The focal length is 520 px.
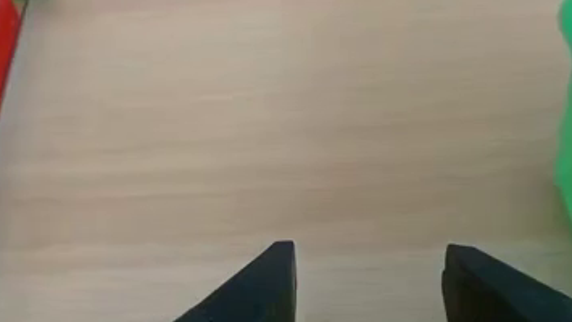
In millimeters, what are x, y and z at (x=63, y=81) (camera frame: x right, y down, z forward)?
(-75, -27, 184)

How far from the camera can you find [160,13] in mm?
191

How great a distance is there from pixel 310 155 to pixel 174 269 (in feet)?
0.167

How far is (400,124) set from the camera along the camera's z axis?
0.158 meters

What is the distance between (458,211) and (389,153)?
0.086ft

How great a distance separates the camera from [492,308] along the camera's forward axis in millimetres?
80

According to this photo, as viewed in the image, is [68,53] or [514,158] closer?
[514,158]

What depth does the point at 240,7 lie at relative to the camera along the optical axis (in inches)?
7.35

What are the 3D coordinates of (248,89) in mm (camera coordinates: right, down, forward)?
(-12, -23, 171)

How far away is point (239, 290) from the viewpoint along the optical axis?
8.1 centimetres

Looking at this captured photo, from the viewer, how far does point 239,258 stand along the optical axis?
146 mm

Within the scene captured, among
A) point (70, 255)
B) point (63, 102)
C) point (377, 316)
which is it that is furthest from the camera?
point (63, 102)

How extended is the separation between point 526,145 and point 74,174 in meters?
0.137

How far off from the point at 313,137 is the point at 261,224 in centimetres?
3.1

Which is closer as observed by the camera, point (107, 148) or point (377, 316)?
point (377, 316)

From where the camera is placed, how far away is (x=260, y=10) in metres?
0.185

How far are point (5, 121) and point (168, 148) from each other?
0.192ft

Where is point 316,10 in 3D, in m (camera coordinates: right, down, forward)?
(0.011, -0.052, 0.181)

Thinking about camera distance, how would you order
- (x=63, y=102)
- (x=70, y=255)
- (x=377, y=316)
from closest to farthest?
(x=377, y=316) → (x=70, y=255) → (x=63, y=102)

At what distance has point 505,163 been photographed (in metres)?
0.147

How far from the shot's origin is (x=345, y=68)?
16.9cm
